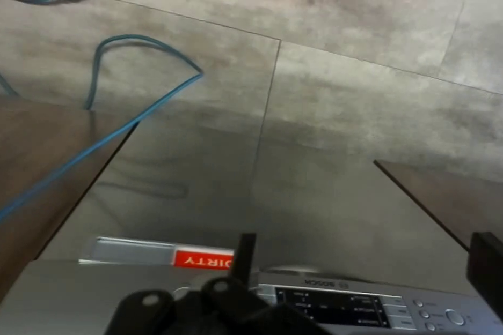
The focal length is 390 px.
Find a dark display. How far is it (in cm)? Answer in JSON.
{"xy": [330, 307], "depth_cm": 41.6}
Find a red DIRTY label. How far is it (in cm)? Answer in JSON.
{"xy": [190, 259], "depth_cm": 44.6}
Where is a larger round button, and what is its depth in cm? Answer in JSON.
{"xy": [454, 317], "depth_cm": 45.0}
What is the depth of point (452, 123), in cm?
117.4
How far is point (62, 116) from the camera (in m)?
0.85
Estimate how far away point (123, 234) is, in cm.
47.0
